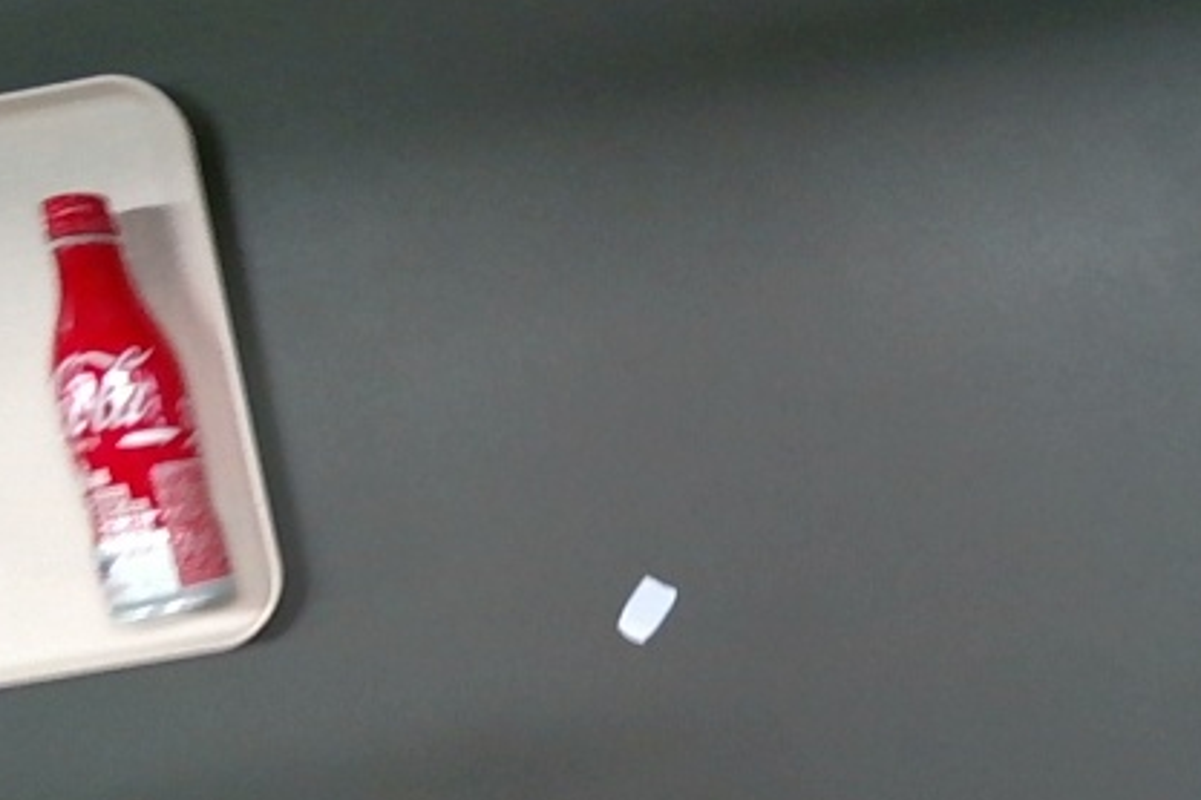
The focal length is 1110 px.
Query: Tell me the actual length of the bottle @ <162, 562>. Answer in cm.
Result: 19.1 cm
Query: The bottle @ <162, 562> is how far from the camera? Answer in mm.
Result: 493 mm
